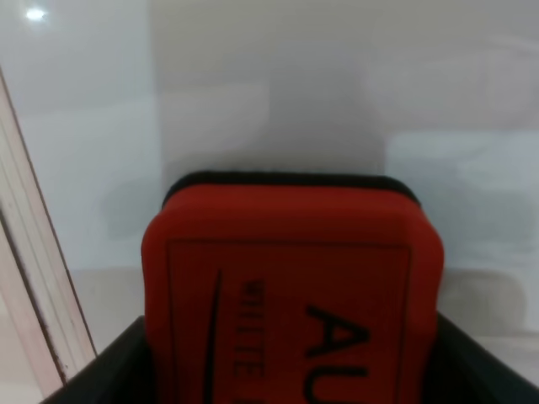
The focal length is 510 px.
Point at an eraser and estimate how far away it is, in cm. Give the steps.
Location: (290, 287)
Edge pixels: (145, 292), (438, 292)
Size in pixels = 438 - 145 = 293 px
True size ≈ 5.3 cm
Depth = focal length × true size / size in pixels = 510 × 5.3 / 293 = 9.2 cm
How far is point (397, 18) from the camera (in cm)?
9.1
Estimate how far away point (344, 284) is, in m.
0.09
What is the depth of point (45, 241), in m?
0.11
